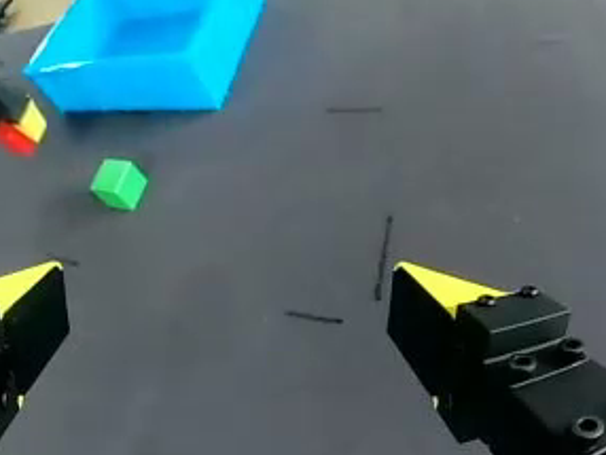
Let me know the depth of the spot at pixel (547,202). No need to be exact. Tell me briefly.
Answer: It's about 26 cm away.
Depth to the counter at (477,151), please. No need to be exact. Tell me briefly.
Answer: The counter at (477,151) sits about 30 cm away.
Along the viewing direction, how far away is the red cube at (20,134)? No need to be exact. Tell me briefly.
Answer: Close to 33 cm.
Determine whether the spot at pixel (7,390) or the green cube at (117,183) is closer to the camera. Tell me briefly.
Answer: That would be the spot at pixel (7,390).
